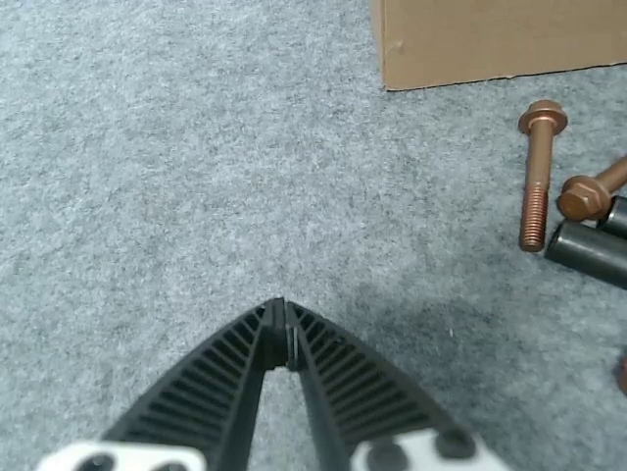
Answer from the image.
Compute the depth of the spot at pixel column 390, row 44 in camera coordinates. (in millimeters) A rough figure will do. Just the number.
222

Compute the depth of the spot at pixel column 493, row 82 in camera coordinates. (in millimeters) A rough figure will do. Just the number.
242

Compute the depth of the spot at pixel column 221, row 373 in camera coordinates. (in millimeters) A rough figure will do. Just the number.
98

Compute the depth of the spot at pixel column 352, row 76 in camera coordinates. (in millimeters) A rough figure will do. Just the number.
261

